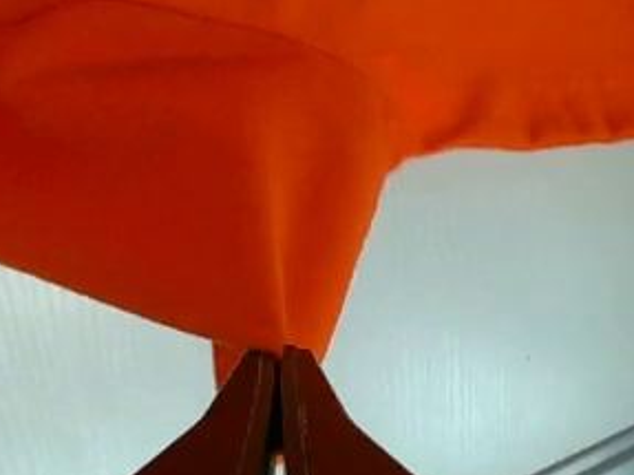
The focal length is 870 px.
Does point column 564, row 471 appear closer to the camera than point column 411, row 144 in this picture? Return a boolean.
false
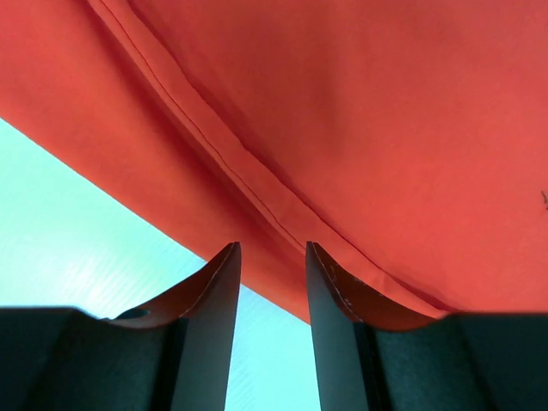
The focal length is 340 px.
Does point column 361, row 291 appear closer to the camera than point column 98, row 282 in this picture? Return a boolean.
true
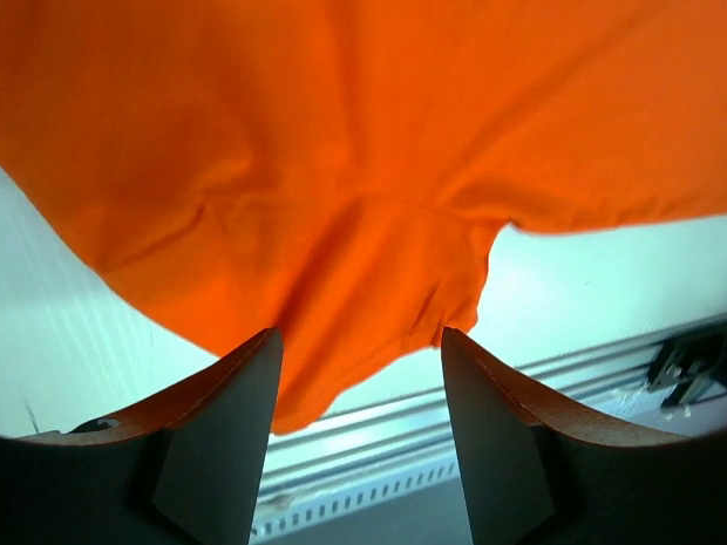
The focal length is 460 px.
Does point column 578, row 108 appear closer to the camera than point column 250, row 461 in this picture? Return a boolean.
false
